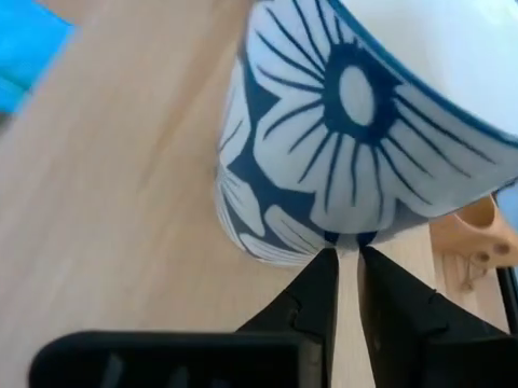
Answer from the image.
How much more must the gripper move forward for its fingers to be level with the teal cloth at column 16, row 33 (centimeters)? It's 18.3 cm.
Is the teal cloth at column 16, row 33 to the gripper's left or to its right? Left, that's it.
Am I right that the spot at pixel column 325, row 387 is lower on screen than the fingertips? Yes.
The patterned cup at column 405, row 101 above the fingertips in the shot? Yes.
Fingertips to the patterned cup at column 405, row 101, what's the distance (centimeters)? Looks like 6.0 cm.
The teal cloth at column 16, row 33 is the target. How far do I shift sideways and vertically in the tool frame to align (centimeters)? Shift 22.7 cm left and 8.2 cm up.
